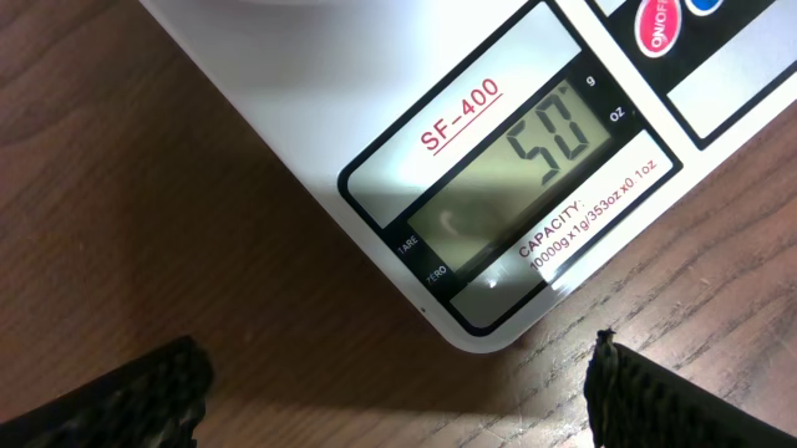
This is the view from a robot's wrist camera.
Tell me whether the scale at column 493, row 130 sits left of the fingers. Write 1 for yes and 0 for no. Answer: 0
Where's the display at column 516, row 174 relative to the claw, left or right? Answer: Confirmed: right.
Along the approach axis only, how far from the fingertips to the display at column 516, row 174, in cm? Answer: Looks like 2.4 cm.
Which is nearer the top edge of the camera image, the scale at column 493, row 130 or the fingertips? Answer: The scale at column 493, row 130 is nearer the top of the camera image than the fingertips.
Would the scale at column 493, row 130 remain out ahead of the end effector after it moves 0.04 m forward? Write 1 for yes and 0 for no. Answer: 0
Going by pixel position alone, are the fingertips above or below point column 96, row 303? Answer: The fingertips appear below point column 96, row 303 in the image.
